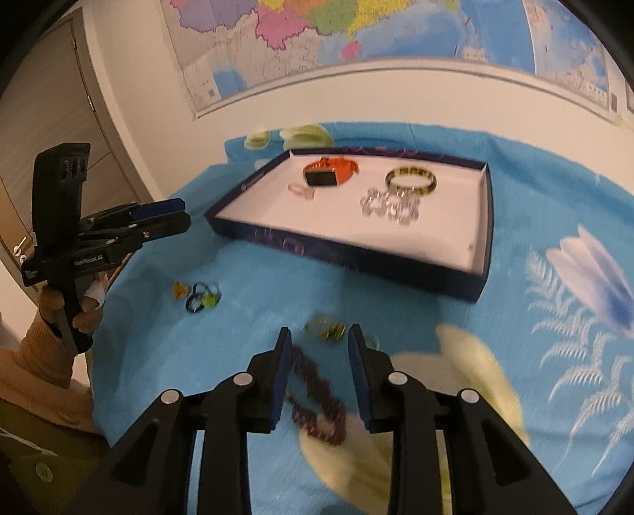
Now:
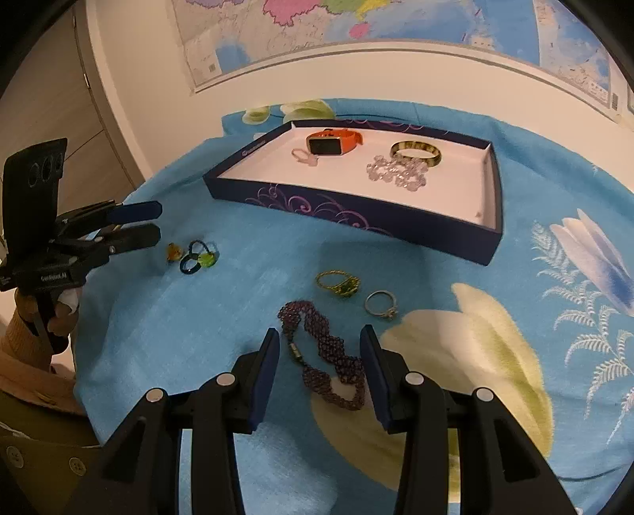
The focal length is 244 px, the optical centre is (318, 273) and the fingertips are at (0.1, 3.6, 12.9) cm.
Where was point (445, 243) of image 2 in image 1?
[433, 282]
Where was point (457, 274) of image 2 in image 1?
[443, 314]
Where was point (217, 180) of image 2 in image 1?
[216, 219]
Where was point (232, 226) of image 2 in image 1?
[232, 266]
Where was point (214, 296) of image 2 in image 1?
[217, 336]
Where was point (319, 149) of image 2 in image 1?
[315, 179]
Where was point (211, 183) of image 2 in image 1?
[212, 220]
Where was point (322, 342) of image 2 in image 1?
[310, 385]
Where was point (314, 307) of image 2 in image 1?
[304, 352]
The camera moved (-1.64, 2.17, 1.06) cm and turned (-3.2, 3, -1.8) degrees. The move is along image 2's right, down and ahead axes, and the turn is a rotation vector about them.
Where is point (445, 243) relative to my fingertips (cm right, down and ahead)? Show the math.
In image 1: (433, 282)
Lens distortion: too large to triangulate
Estimated depth ≈ 14.6 cm
Right of the camera ≈ 8.5 cm
Down from the camera ≈ -2.1 cm
Offset = (right, down, depth) − fingertips = (8.5, -2.1, 14.6) − (0.1, 3.6, 12.9) = (8.4, -5.7, 1.7) cm
Between the fingers? no
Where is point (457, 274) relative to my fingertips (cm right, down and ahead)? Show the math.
In image 1: (443, 314)
Lens distortion: too large to triangulate
Estimated depth ≈ 14.1 cm
Right of the camera ≈ 9.1 cm
Down from the camera ≈ 0.0 cm
Offset = (right, down, depth) − fingertips = (9.1, 0.0, 14.1) − (0.1, 3.6, 12.9) = (9.0, -3.6, 1.2) cm
Between the fingers? no
